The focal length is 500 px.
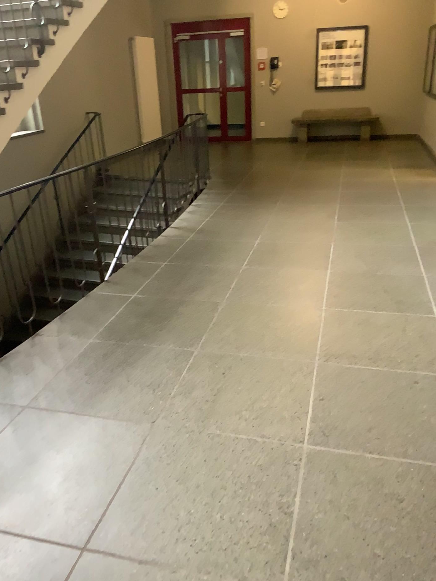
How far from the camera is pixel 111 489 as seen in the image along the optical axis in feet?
6.51

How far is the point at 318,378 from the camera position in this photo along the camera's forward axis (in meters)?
2.62

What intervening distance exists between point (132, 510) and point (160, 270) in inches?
96.8

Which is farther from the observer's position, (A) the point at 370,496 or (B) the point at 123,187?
(B) the point at 123,187

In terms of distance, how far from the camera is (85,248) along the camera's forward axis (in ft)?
12.3

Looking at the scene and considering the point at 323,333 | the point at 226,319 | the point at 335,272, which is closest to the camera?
the point at 323,333

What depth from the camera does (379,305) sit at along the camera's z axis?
3.37 metres

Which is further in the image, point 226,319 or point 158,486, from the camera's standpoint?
point 226,319

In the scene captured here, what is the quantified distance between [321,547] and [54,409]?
1410 mm

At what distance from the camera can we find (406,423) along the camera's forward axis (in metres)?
2.26

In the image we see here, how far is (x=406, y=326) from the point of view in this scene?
3091 mm

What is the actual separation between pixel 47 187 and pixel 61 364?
1.23 meters

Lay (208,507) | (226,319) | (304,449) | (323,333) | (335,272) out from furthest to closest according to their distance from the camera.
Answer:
(335,272) > (226,319) > (323,333) > (304,449) > (208,507)

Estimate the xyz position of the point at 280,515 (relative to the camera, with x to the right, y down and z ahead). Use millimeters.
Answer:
(229, 815, 1833)

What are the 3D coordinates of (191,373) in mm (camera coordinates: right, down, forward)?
(-144, 452, 2722)

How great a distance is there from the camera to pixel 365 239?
4.64 m

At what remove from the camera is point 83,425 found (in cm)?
234

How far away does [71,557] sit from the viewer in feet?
5.61

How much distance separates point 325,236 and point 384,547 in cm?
337

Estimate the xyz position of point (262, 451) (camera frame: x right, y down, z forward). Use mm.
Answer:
(187, 683, 2136)

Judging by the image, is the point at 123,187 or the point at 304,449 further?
the point at 123,187

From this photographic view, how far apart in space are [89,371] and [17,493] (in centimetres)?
87

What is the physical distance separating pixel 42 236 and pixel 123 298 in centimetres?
70
